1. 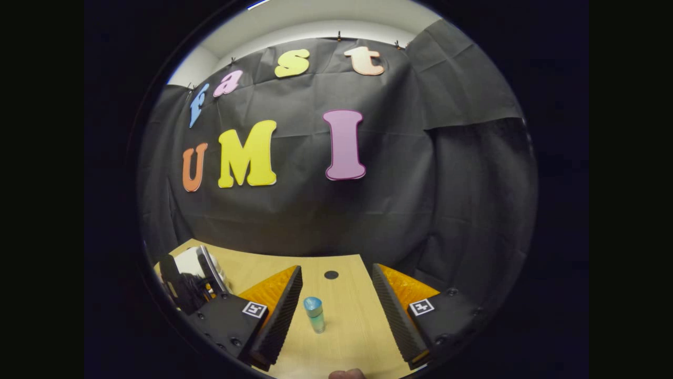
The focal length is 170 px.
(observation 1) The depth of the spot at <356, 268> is 61.2 centimeters.
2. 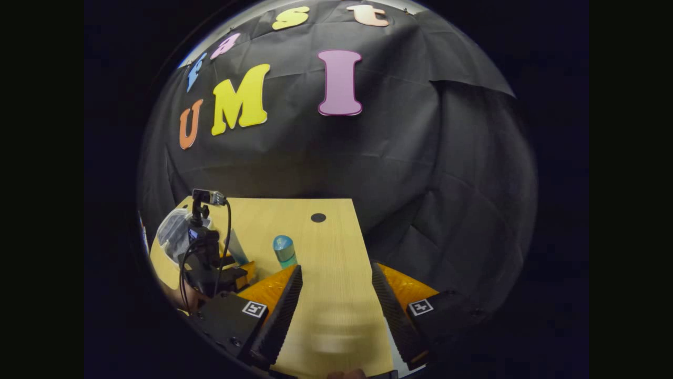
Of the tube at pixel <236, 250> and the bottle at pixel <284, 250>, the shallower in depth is the bottle.
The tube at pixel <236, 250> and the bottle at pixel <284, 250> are 15.1 centimeters apart.
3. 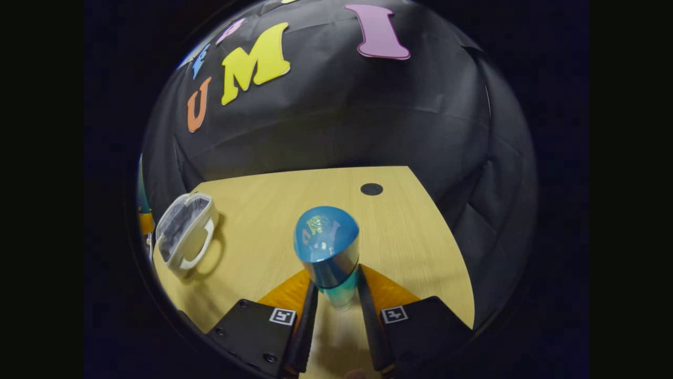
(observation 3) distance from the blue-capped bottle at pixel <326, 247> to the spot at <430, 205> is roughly 33.3 centimeters
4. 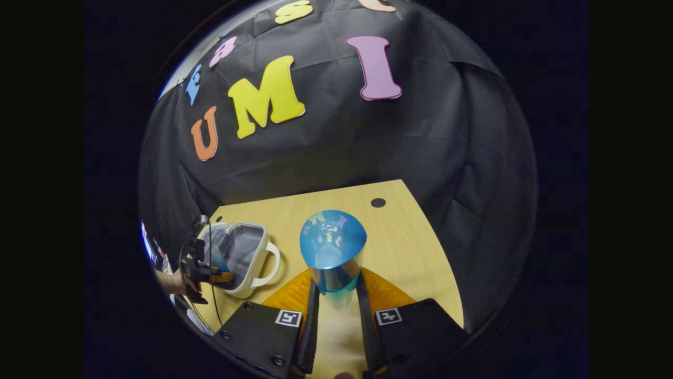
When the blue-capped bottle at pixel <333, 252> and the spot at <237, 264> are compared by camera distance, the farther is the spot at <237, 264>.
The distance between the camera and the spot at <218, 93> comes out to 54.7 centimeters.
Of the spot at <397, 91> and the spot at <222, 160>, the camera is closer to the spot at <397, 91>.
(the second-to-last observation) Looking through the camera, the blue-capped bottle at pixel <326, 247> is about 7.7 centimeters away.
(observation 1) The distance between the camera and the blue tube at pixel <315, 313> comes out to 25.5 centimeters.
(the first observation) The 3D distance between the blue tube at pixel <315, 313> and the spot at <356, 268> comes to 38.3 centimeters.
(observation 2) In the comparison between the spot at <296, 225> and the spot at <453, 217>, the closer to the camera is the spot at <296, 225>.
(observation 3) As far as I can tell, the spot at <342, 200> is 39.9 centimeters from the camera.
